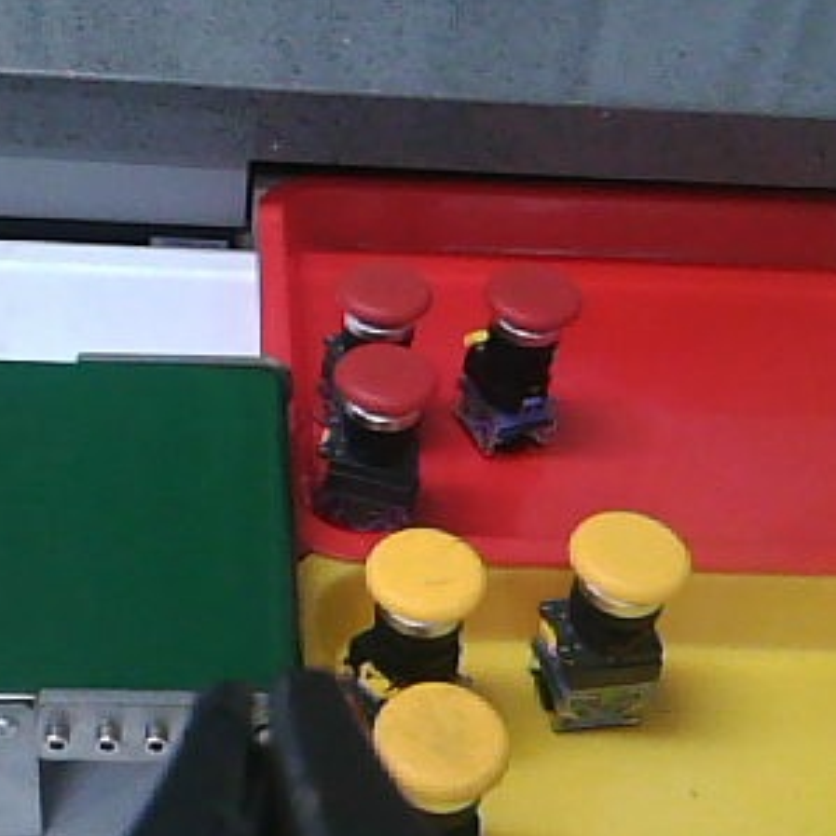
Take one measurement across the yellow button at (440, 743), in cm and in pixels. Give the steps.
Physical size ≈ 3.6 cm
Edge pixels: (393, 696), (486, 789)
Apparent size = √((486 − 393)² + (789 − 696)²) = 132 px
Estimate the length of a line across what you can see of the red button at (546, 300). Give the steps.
Physical size ≈ 3.5 cm
Edge pixels: (490, 300), (580, 300)
Apparent size = 580 − 490 = 90 px
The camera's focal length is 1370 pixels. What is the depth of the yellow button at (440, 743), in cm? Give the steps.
Depth = focal length × physical size ÷ apparent size = 1370 × 3.6 ÷ 132 = 37.4 cm
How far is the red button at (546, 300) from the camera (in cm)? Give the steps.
Depth = focal length × physical size ÷ apparent size = 1370 × 3.5 ÷ 90 = 53.3 cm
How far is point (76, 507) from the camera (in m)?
0.449
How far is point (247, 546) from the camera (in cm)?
44.0
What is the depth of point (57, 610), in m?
0.415
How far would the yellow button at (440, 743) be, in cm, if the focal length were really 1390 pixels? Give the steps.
Depth = focal length × physical size ÷ apparent size = 1390 × 3.6 ÷ 132 = 37.9 cm
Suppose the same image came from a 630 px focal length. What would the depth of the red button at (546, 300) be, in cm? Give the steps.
Depth = focal length × physical size ÷ apparent size = 630 × 3.5 ÷ 90 = 24.5 cm
